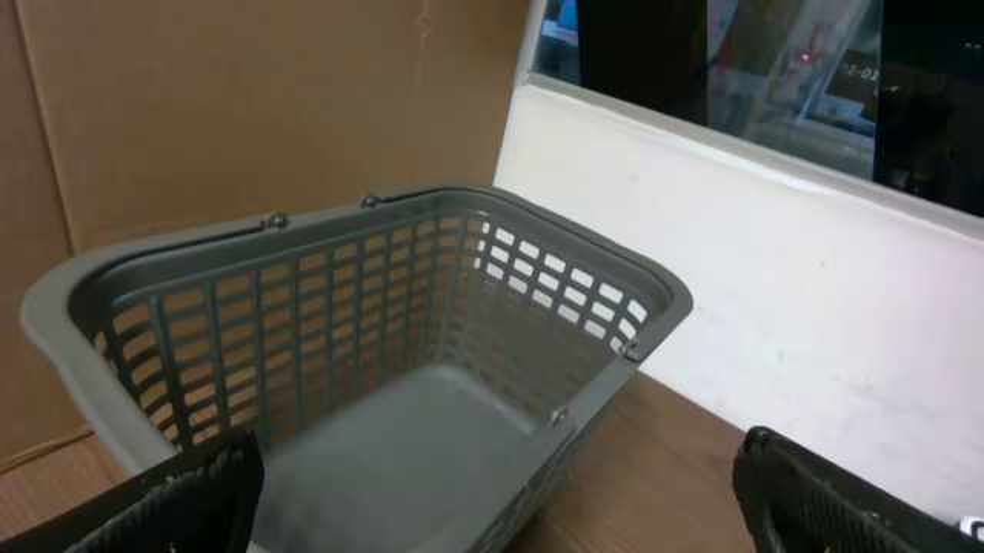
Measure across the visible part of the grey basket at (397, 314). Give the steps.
Actual span ≈ 32.6 cm
Edge pixels: (59, 369), (635, 369)
Span in pixels = 635 − 59 = 576 px
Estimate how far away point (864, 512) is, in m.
0.06
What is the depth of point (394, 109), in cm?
63.5
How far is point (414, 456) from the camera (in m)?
0.54
